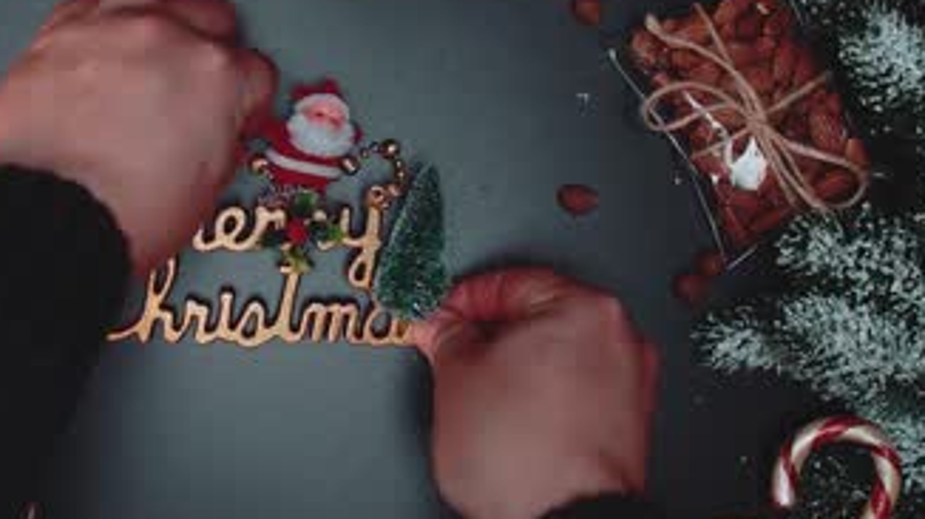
Q1. Distance of the clear plastic packaging at <747, 114> relative to the santa claus figurine at <310, 140>, in inches?
A1. 7.1 in

Q2. Distance of the surface at <7, 372> relative to the surface at <177, 324>, in inches?
A2. 7.0 in

Q3. Distance of the surface at <290, 477> relative to the surface at <299, 364>, in inches?
A3. 1.9 in

Q4. How far away does the clear plastic packaging at <747, 114> sit from the point where this was shot, in inches?
A4. 26.6 in

